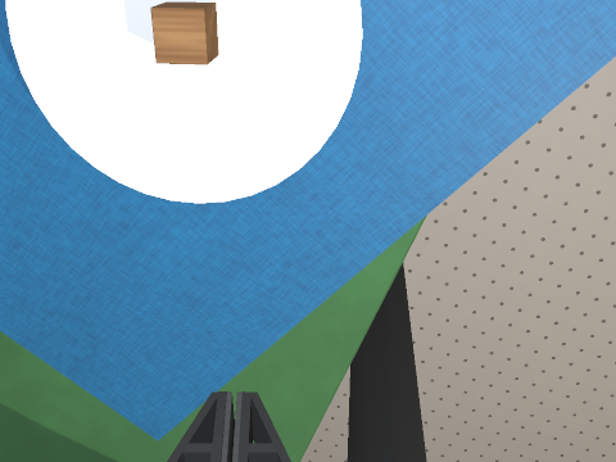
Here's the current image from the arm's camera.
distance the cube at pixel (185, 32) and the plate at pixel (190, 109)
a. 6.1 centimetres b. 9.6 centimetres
a

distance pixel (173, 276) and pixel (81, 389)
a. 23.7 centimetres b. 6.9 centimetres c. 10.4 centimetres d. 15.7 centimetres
d

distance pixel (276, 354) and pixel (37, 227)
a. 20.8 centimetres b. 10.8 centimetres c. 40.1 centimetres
a

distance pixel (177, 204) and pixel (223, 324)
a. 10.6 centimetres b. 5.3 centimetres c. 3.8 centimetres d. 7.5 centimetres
a

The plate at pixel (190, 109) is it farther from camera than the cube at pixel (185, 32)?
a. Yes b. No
a

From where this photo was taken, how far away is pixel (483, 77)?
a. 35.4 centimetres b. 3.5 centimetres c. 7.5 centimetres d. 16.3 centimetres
a

